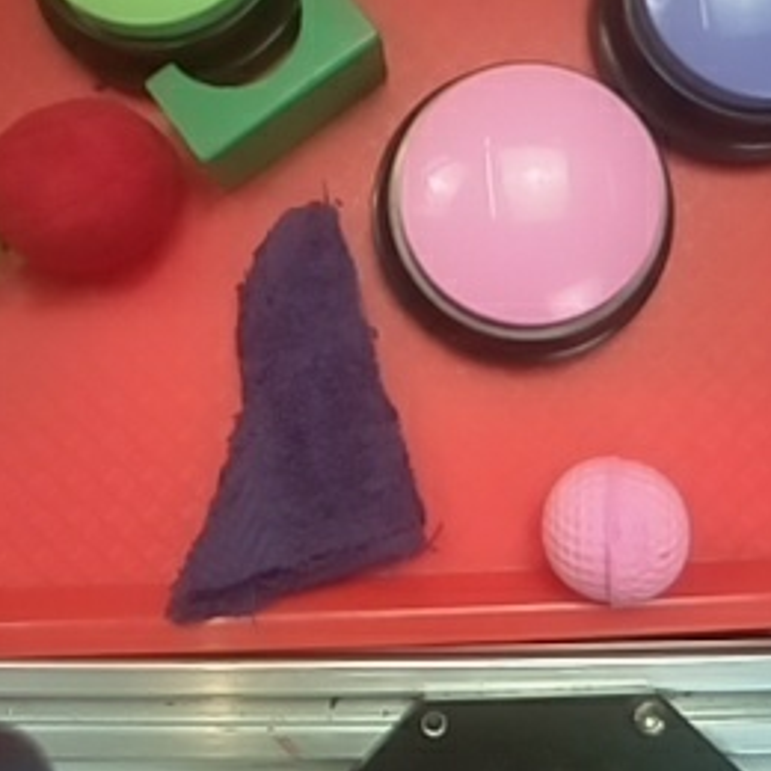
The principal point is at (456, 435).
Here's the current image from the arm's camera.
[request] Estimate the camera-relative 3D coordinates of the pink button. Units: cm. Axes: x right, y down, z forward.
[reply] [1.8, -6.2, 25.7]
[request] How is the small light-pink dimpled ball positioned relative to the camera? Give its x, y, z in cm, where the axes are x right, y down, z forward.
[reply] [4.1, 2.4, 25.9]
